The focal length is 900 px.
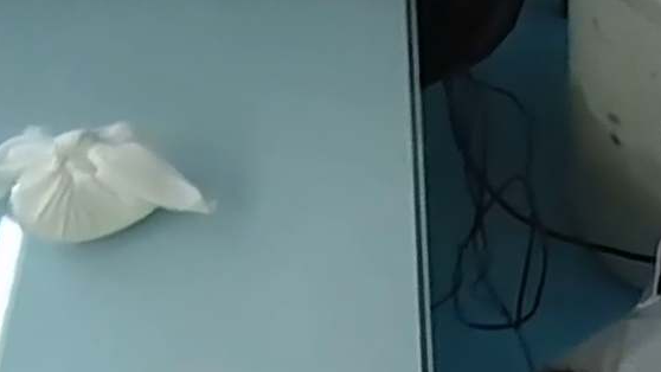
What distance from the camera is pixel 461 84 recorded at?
83.5cm

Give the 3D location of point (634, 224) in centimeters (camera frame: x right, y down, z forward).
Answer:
(32.5, 4.1, 93.4)

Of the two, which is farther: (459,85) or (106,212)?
(459,85)

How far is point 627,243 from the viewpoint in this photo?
3.126 ft

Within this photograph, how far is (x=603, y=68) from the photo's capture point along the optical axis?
852mm

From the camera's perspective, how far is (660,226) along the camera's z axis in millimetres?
911

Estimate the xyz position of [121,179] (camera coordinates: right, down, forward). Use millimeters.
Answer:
(-81, -3, 356)

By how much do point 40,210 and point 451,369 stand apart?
0.772 m

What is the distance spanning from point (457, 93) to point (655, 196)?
23.8 centimetres

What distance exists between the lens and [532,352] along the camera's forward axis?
98.4 centimetres

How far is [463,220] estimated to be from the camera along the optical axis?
94.0 cm

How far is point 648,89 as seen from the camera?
804 millimetres

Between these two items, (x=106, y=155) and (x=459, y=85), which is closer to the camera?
(x=106, y=155)

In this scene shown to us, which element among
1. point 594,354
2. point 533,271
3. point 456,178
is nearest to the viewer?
point 594,354

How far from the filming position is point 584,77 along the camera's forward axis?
0.896 metres

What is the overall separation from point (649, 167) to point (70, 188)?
0.666 meters

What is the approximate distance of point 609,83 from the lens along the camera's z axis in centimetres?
85.5

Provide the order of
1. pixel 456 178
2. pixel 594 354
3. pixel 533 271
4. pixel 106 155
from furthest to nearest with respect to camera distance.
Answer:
pixel 456 178, pixel 533 271, pixel 594 354, pixel 106 155

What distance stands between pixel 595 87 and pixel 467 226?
0.198 meters

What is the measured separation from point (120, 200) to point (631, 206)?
2.268 ft

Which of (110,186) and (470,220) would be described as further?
(470,220)

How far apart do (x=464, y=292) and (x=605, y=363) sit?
1.648ft

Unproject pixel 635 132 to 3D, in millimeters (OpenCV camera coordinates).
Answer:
(300, -53, 860)
